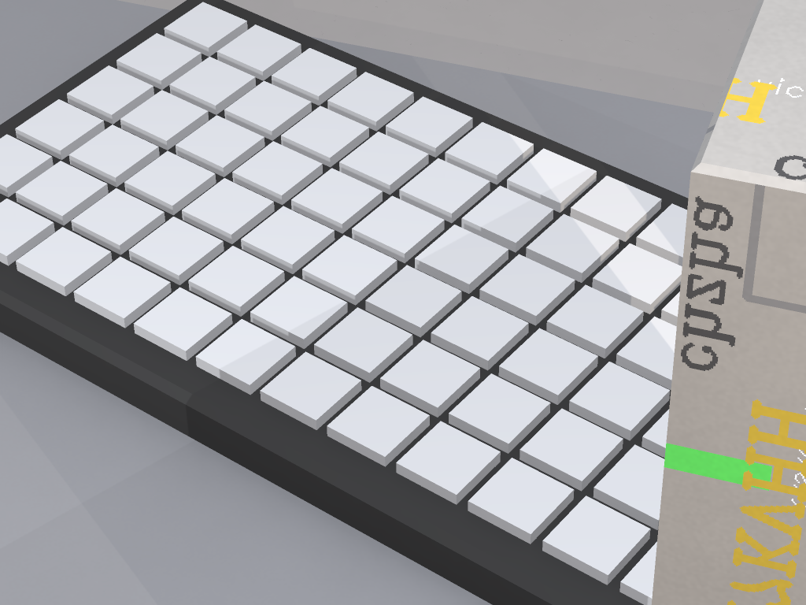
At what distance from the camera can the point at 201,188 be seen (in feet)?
1.787

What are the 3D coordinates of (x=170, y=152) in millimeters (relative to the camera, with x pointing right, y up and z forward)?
(-59, 38, 554)

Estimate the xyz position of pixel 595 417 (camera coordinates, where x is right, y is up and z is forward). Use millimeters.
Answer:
(42, -25, 480)

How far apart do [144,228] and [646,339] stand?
12.5 centimetres

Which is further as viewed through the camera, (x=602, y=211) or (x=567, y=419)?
(x=602, y=211)

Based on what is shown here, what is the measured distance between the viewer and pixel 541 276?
0.515 m

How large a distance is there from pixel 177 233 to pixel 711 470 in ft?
0.968

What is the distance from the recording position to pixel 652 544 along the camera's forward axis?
45.4cm

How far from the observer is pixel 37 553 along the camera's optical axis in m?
0.474

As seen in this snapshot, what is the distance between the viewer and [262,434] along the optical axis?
481 millimetres

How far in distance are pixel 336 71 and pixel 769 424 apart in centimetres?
35.0

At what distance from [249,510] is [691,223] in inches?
10.51

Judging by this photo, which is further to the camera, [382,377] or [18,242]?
[18,242]

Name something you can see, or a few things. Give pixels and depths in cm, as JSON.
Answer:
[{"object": "keyboard", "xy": [359, 297], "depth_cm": 51.3}]

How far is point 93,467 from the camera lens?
49.3cm

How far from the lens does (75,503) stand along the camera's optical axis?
1.590ft

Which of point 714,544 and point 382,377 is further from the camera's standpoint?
point 382,377

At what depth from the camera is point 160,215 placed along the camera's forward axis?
535 mm
